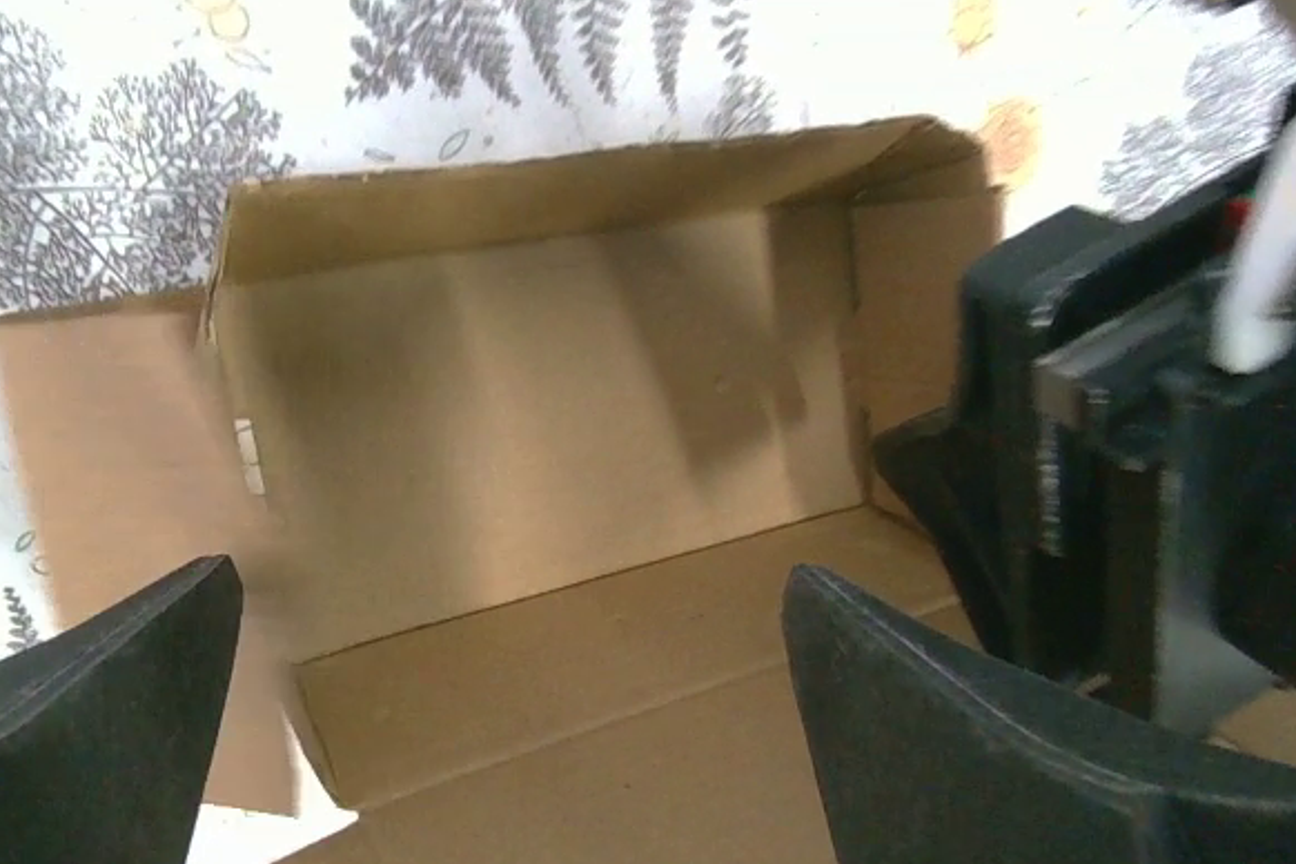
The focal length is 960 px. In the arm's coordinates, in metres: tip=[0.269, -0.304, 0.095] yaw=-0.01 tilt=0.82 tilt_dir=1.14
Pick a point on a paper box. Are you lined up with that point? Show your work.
Paper box: pixel (537, 386)
Going straight down, the gripper lands at: (371, 492)
Gap right in the picture ≈ 0.043 m
Gap up in the picture ≈ 0.024 m
Picture right, in the arm's axes = (cos(yaw), sin(yaw)) = (cos(-0.01), sin(-0.01)) = (1.000, -0.010)
Picture up, in the arm's axes = (-sin(yaw), cos(yaw)) = (0.010, 1.000)
Move = gap right · picture right + gap up · picture up = 0.043 · (1.000, -0.010) + 0.024 · (0.010, 1.000) = (0.043, 0.024) m
Goal = tip + move = (0.269, -0.304) + (0.043, 0.024) = (0.312, -0.280) m
Distance to move = √(0.043² + 0.024²) = 0.049 m
Lined up (within 0.02 m)? 0.049 ≥ 0.02, so no
